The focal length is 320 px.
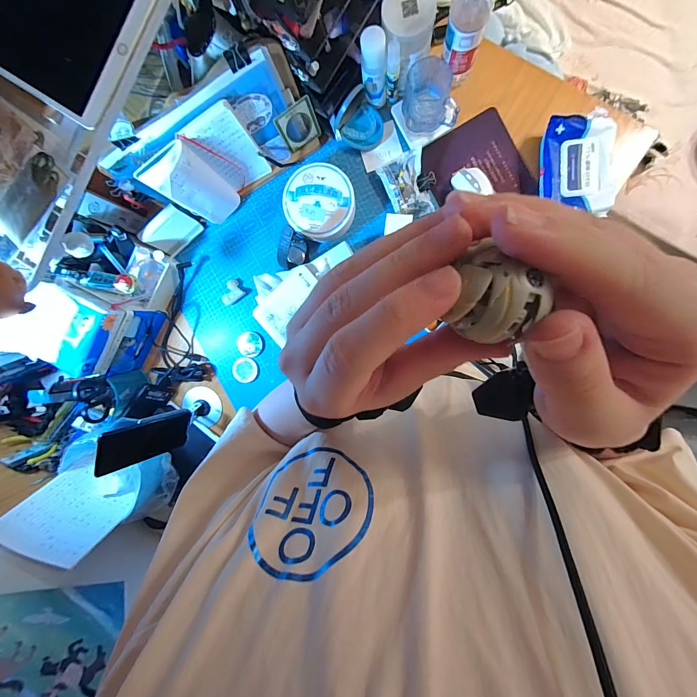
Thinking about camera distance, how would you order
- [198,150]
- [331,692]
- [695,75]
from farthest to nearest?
[695,75] > [198,150] > [331,692]

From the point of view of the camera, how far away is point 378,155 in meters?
0.67

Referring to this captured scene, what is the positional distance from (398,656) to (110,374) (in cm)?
74.9

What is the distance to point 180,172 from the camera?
0.52 metres

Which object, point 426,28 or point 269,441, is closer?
point 269,441

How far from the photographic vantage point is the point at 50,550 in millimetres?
543

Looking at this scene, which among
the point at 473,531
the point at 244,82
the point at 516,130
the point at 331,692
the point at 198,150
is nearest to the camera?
the point at 331,692

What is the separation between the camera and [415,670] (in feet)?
0.49

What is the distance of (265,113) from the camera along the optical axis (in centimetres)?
55.7

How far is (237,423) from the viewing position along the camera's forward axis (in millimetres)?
320

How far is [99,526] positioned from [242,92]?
2.626ft

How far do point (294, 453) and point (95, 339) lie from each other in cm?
55.2

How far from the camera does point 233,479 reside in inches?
11.72

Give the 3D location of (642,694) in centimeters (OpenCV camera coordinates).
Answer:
(13.2, 15.5, 14.4)

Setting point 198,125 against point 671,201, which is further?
point 671,201

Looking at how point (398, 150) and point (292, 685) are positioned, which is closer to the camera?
point (292, 685)

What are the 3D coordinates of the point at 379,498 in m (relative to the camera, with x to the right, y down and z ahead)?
(0.022, 0.108, 0.230)

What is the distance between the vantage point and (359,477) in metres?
0.24

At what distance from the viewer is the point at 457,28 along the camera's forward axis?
1.729 feet

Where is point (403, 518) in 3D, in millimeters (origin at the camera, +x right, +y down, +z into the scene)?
(38, 118, 223)

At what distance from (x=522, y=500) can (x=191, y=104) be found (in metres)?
0.65

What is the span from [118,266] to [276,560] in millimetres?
692

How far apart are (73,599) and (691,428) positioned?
4.820 ft
